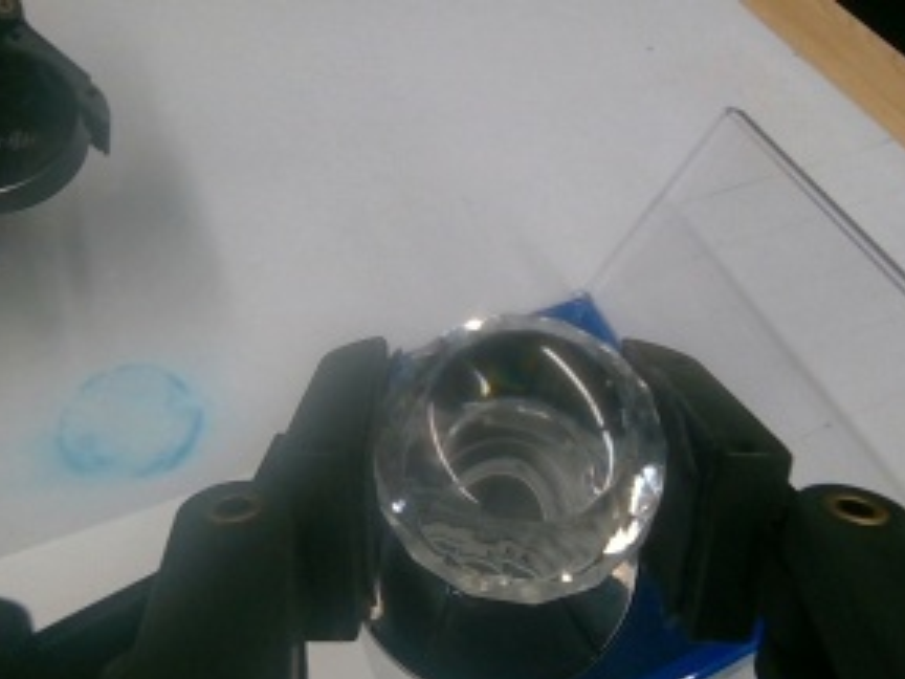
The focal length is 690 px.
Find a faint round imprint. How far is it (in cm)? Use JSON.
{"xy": [133, 416], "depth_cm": 23.9}
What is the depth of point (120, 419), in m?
0.237
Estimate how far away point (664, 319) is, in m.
0.279
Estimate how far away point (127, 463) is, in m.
0.229
